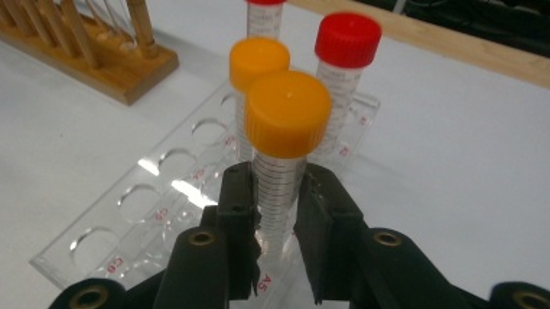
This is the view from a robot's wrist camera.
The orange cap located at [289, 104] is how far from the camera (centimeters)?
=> 6.0 cm.
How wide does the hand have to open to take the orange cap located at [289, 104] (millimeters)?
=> 16 mm.
